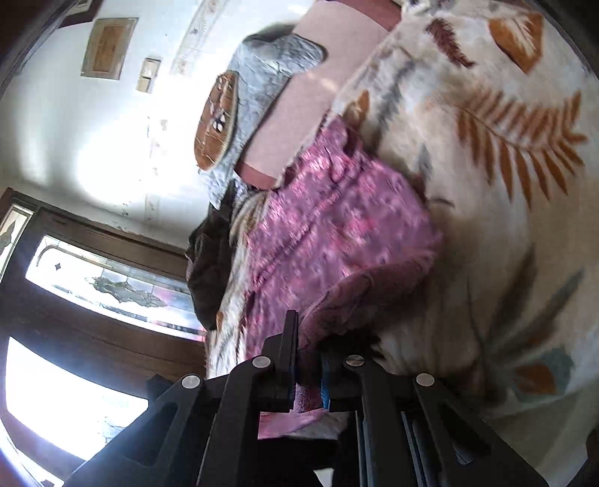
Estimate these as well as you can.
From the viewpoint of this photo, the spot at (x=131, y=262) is 46.3 in away.
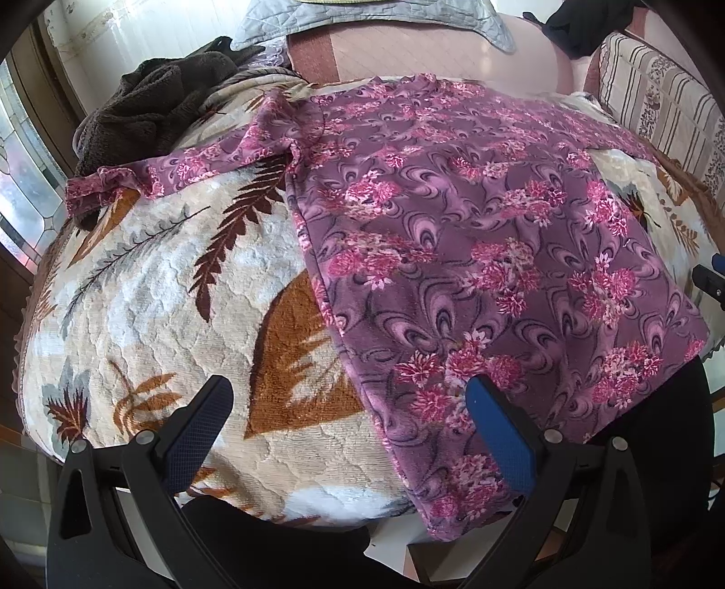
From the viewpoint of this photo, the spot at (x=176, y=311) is 7.6 in away.
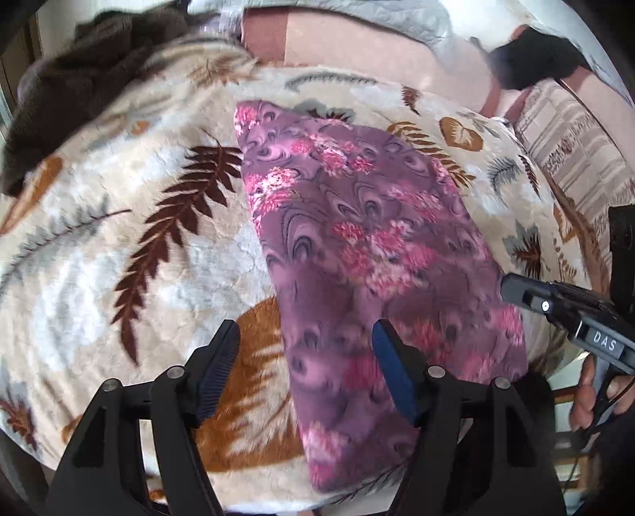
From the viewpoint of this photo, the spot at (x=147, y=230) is 6.2 in away.
